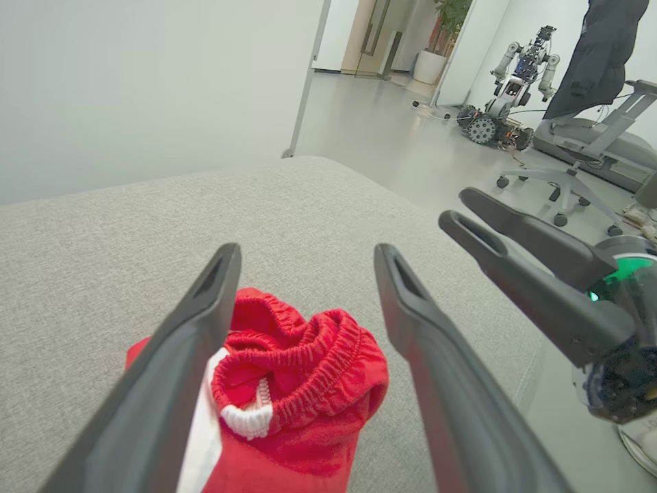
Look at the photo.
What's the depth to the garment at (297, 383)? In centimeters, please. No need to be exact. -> 16
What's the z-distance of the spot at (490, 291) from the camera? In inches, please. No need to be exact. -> 17
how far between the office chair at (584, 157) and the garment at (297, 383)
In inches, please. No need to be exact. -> 91
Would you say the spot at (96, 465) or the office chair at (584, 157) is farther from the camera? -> office chair at (584, 157)
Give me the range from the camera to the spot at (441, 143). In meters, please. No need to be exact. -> 2.67
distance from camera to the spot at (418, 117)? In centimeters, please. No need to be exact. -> 318
